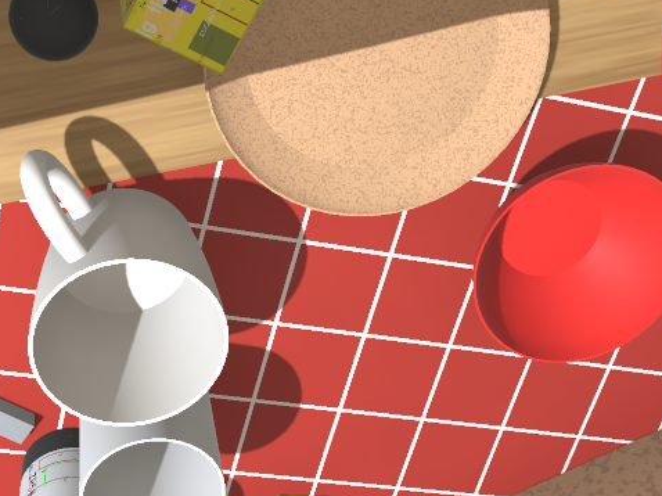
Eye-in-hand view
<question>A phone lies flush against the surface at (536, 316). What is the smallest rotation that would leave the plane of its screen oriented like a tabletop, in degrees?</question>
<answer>~55°</answer>
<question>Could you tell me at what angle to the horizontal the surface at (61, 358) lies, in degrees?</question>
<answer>~86°</answer>
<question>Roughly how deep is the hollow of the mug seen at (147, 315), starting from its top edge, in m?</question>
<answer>~0.07 m</answer>
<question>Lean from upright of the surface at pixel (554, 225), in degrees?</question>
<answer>~90°</answer>
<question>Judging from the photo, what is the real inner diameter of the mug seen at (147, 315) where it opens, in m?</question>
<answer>~0.07 m</answer>
